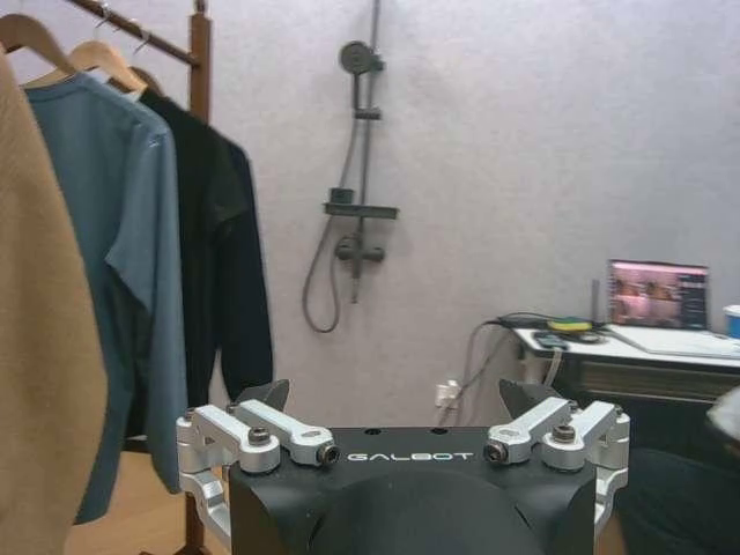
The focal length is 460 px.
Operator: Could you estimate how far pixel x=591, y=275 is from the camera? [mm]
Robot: Its depth is about 1766 millimeters.
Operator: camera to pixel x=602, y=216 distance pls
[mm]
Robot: 1737 millimeters.
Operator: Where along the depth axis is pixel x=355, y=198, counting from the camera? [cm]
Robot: It's roughly 180.2 centimeters from the lens.
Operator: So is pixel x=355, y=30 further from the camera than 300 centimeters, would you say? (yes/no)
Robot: No
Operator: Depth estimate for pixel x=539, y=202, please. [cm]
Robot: Its depth is about 175.5 centimeters.
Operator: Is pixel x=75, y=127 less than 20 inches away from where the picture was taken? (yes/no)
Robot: No
